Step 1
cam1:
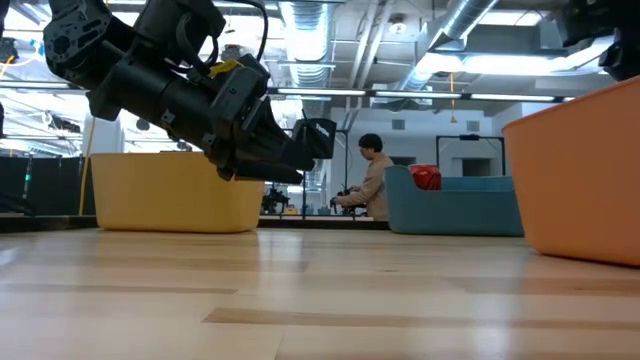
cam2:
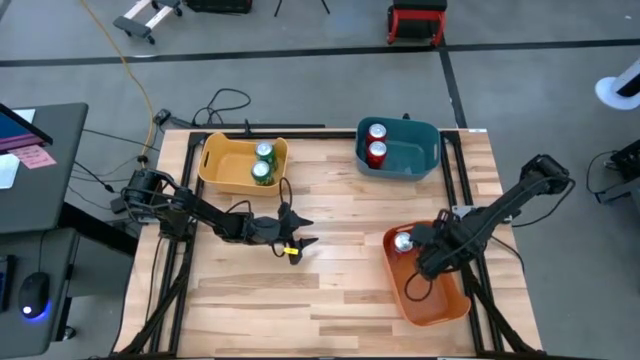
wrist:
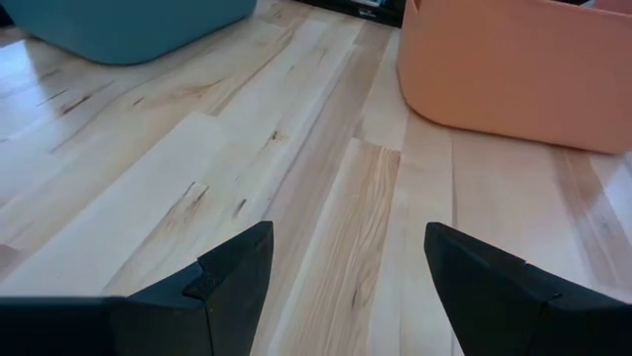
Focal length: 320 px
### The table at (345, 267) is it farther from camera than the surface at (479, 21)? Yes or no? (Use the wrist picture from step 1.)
No

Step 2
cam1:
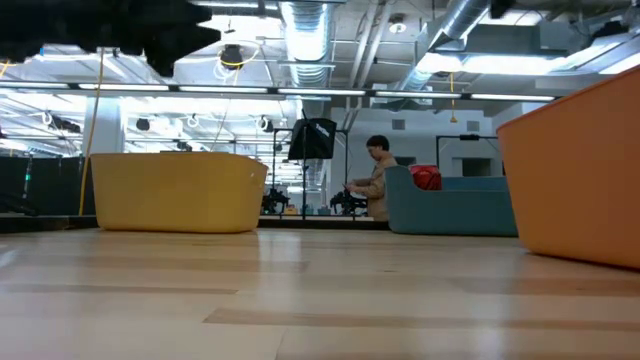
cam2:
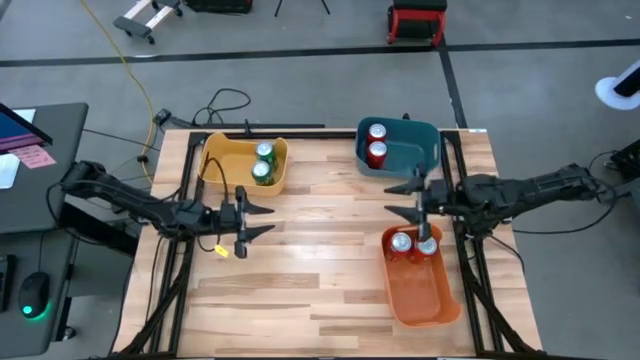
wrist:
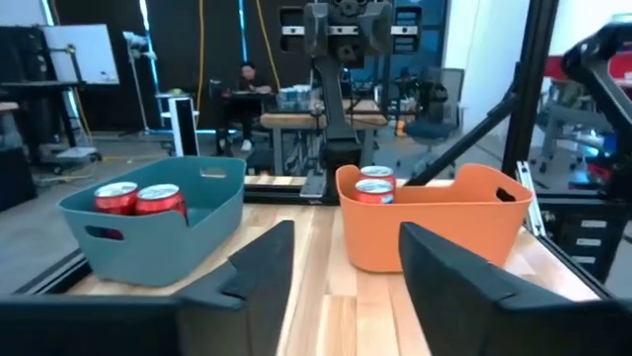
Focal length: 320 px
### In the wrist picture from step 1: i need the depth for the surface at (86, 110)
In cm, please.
~24.8 cm

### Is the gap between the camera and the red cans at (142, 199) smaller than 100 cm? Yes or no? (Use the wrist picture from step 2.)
Yes

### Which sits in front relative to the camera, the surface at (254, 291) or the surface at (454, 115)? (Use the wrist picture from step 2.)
The surface at (254, 291)

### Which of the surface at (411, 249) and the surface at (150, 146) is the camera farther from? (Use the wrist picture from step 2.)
The surface at (150, 146)

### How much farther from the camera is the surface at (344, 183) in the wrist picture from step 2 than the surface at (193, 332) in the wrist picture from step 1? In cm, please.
51.7 cm

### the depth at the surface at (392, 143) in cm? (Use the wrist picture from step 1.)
~27.6 cm

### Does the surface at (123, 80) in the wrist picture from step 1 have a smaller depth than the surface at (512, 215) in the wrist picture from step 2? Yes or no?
Yes

